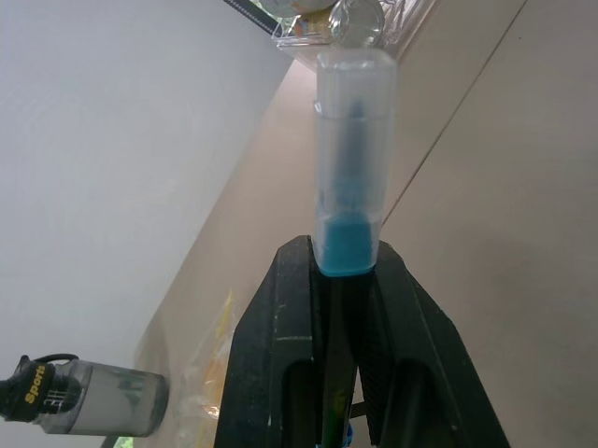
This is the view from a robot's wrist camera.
the surface at x=253, y=325 to the surface at x=385, y=20 dist:
13.3 inches
depth at the surface at x=347, y=277:
2.7 inches
farther from camera (the surface at x=291, y=279 vs the surface at x=385, y=20):
the surface at x=385, y=20
depth at the surface at x=177, y=377:
19.4 inches
the surface at x=430, y=182 vs the surface at x=174, y=411 farther:
the surface at x=174, y=411
